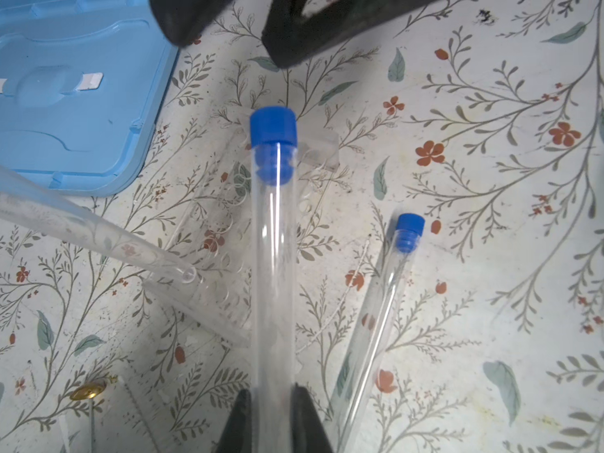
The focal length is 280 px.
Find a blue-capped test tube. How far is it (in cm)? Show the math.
Location: (367, 346)
Opposite edges: (353, 330), (387, 342)
Size in pixels = sqrt((387 - 353)^2 + (342 - 330)^2) = 36 px
Physical size ≈ 2.0 cm
Depth = focal length * physical size / size in pixels = 280 * 2.0 / 36 = 15.6 cm
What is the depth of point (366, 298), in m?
0.173
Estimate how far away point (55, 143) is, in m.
0.271
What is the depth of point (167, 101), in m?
0.263
